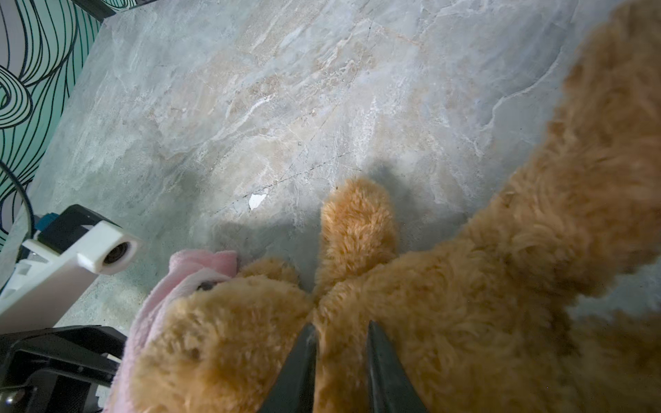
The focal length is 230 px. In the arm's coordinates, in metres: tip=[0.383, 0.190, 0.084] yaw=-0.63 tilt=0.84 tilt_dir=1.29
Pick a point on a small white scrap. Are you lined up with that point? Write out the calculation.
Small white scrap: at (258, 200)
Spot straight below the gripper: (339, 334)
Gap right in the image ≈ -0.112 m
Gap up in the image ≈ 0.091 m
Image right, in the arm's axes = (cos(yaw), sin(yaw)) = (cos(-0.63), sin(-0.63)) = (0.808, -0.589)
Image up, in the arm's axes = (-sin(yaw), cos(yaw)) = (0.589, 0.808)
Move = gap right × image right + gap up × image up = -0.112 × (0.808, -0.589) + 0.091 × (0.589, 0.808) = (-0.037, 0.139) m
New position = tip + move = (0.383, 0.190) + (-0.037, 0.139) = (0.346, 0.329) m
Distance to move = √((-0.037)² + 0.139²) = 0.144 m
Lined up (within 0.02 m)? 0.144 ≥ 0.02, so no
